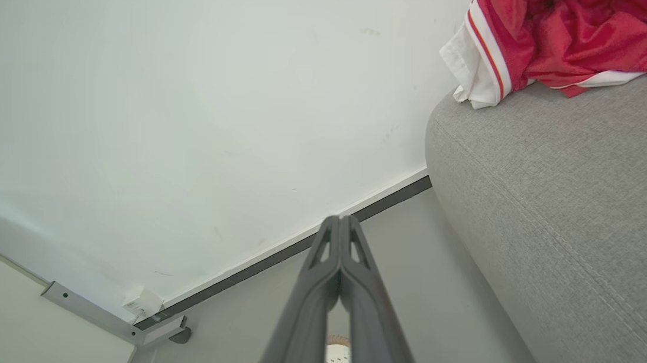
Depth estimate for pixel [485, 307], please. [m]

0.487 m

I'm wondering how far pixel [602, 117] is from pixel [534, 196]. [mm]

83 mm

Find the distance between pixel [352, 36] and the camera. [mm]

617 mm

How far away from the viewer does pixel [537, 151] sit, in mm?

248 mm

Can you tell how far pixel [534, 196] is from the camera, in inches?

9.1 in

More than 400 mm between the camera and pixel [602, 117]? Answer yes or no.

no

